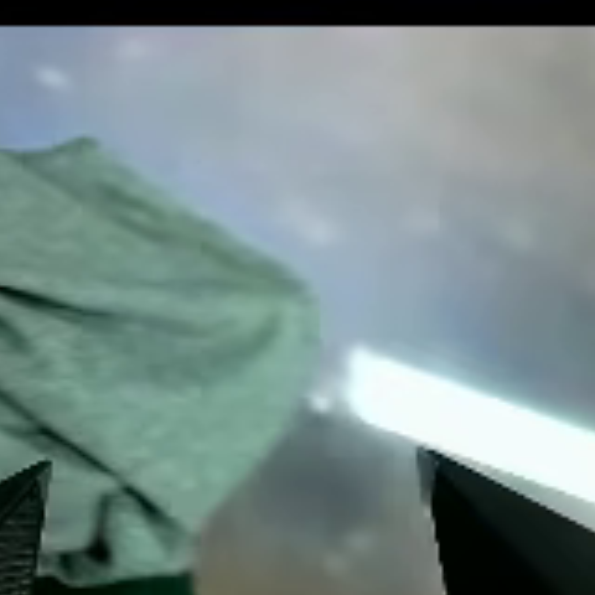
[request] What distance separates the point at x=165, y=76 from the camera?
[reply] about 361 mm
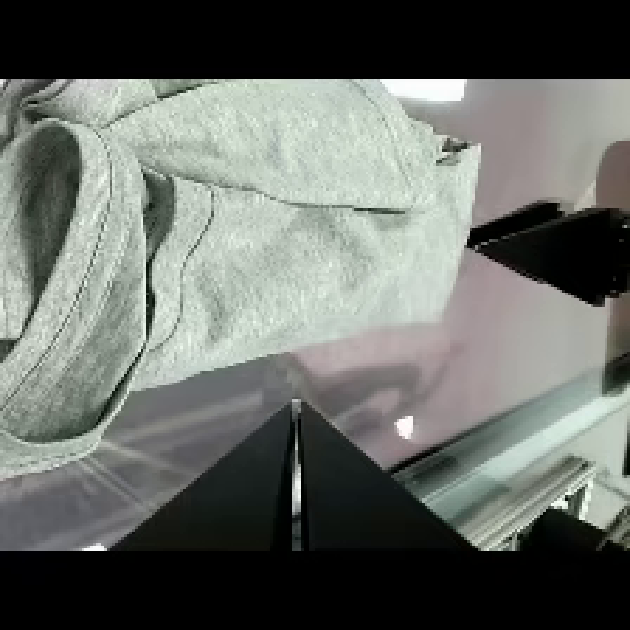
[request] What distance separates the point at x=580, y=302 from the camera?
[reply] about 745 mm
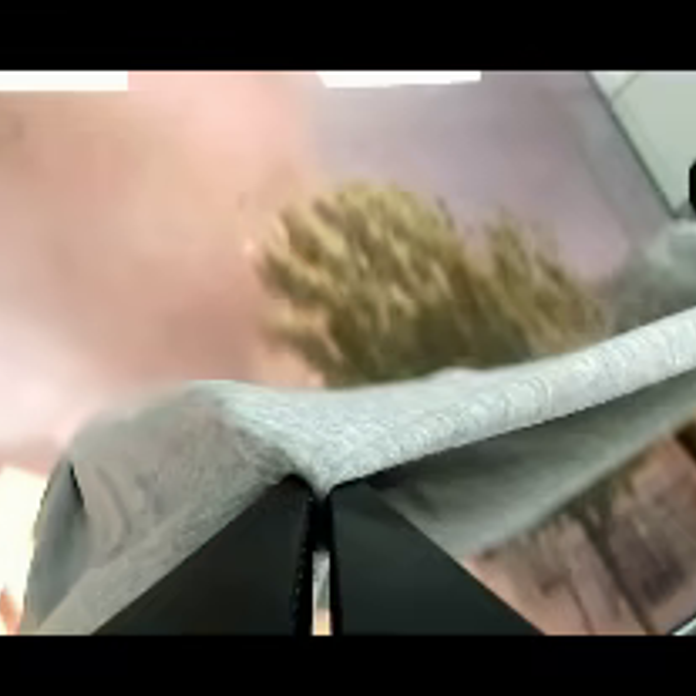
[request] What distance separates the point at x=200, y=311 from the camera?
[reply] about 694 mm
